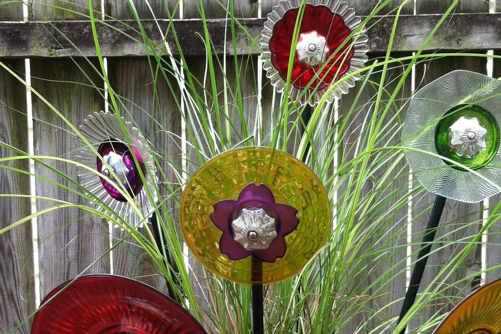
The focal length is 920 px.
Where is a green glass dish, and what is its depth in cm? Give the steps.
Location: (485, 140)
Edges: (444, 114), (491, 160)
Size in the image = sqrt((491 - 444)**2 + (160 - 114)**2) = 66 px
True size ~ 10.4 cm
Depth = focal length * true size / size in the image = 920 * 10.4 / 66 = 145.0 cm
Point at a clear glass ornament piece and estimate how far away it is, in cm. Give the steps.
Location: (453, 143)
Edges: (439, 79), (493, 194)
Size in the image = sqrt((493 - 439)**2 + (194 - 79)**2) = 127 px
True size ~ 20.3 cm
Depth = focal length * true size / size in the image = 920 * 20.3 / 127 = 147.1 cm
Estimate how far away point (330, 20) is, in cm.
161.5
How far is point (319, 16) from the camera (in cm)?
161.0
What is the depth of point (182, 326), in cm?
126.0
